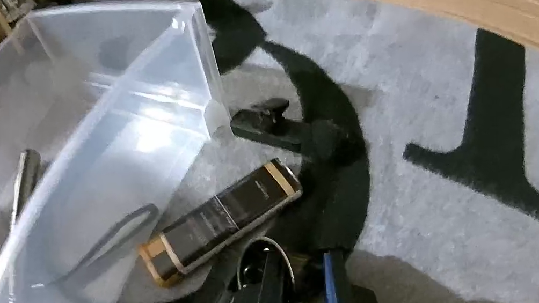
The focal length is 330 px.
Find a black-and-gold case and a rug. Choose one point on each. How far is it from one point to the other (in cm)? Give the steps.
Black-and-gold case: at (224, 222), depth ≈ 14.4 cm
Rug: at (470, 281), depth ≈ 13.3 cm
Difference in the image plane ≈ 11.5 cm
Depth difference = 14.4 - 13.3 = 1.1 cm
Straight-line distance = sqrt(difference in the image plane^2 + depth difference^2) = sqrt(11.5^2 + 1.1^2) = 11.6 cm
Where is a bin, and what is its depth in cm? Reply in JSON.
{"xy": [56, 200], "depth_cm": 8.6}
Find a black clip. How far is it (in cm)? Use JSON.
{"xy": [266, 125], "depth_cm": 17.0}
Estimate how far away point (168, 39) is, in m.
0.114
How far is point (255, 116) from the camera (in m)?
0.177
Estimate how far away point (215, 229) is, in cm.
14.3
